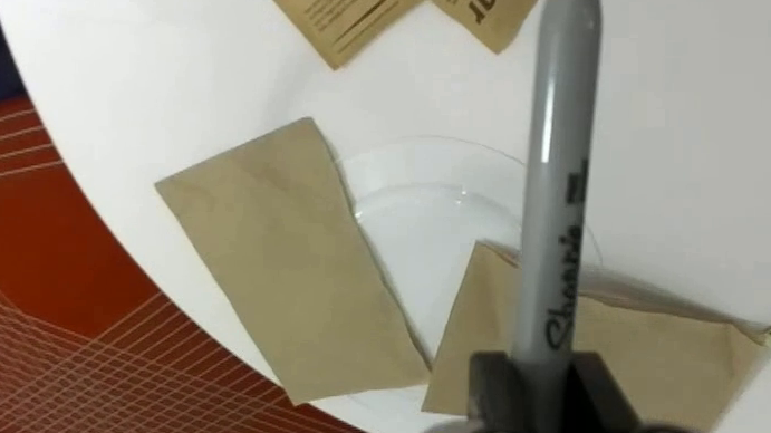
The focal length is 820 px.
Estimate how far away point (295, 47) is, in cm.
40.8
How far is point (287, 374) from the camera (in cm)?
50.8
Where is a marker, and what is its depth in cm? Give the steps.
Position in the image: (570, 28)
Edge pixels: (522, 223), (583, 228)
Apparent size = √((583 - 522)² + (228 - 223)²) = 61 px
Real size ≈ 1.1 cm
Depth = focal length · real size / apparent size = 820 · 1.1 / 61 = 14.8 cm
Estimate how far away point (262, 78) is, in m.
0.420
